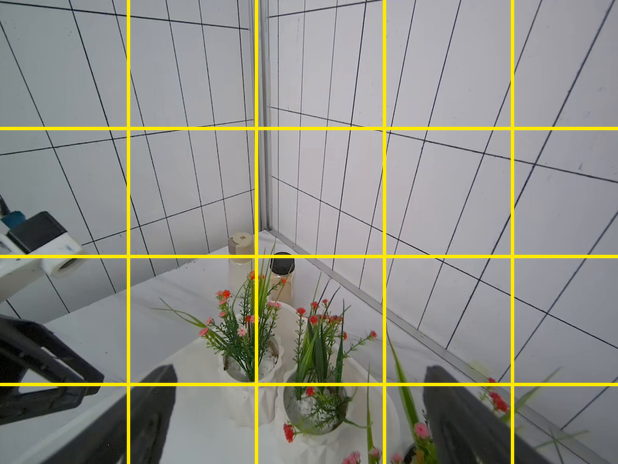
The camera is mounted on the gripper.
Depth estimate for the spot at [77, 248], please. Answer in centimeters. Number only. 22.4
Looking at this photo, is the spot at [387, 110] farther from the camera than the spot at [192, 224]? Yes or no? no
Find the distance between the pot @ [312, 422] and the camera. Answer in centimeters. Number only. 27.1
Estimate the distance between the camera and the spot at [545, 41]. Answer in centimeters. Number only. 26.8
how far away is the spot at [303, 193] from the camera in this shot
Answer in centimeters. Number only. 61.3
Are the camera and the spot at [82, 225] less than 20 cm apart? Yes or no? no
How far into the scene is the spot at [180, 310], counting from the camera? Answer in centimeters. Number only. 48.7
